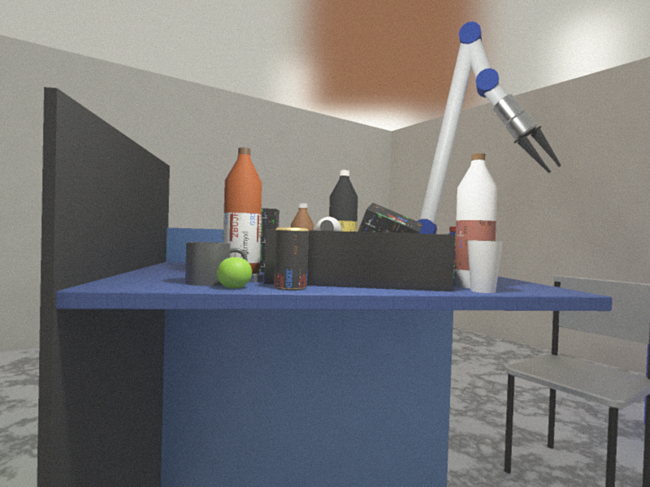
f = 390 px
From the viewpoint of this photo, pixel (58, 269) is 26.3 inches away.
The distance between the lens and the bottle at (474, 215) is 34.8 inches.
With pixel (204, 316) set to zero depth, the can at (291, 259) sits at -25.3 inches.
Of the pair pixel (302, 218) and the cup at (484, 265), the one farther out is pixel (302, 218).
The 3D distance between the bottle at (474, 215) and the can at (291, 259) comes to 17.0 inches.
